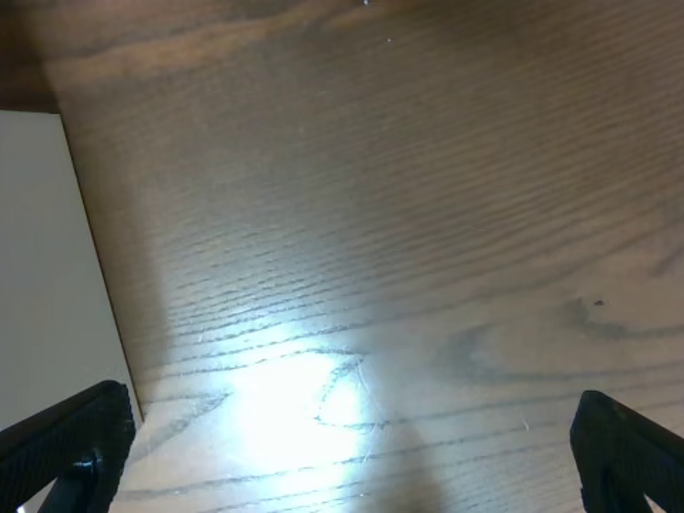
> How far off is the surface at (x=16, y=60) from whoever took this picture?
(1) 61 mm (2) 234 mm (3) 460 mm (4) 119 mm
2
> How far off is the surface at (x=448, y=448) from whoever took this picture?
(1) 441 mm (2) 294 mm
2
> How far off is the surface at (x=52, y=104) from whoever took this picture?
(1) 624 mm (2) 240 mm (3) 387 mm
2
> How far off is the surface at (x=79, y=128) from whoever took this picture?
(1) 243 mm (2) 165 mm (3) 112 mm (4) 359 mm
1
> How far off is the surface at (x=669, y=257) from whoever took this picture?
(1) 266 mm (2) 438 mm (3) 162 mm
1
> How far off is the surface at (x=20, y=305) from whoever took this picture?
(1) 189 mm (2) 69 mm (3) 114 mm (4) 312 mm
1
